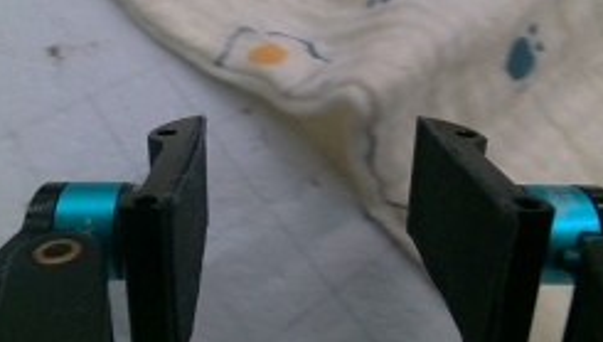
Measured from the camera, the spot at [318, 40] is 148mm away.
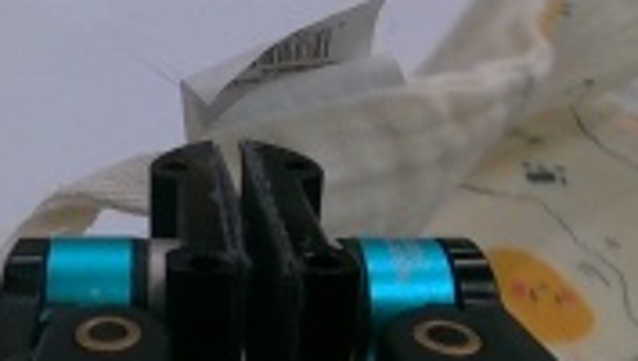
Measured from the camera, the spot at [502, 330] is 78mm away.
